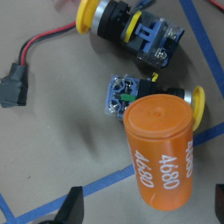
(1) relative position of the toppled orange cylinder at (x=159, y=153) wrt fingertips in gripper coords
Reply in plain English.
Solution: The move is 0.2 in right, 1.4 in up and 0.9 in back.
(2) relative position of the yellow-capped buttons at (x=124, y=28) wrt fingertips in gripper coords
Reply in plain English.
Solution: The move is 0.6 in left, 4.7 in up and 0.3 in forward.
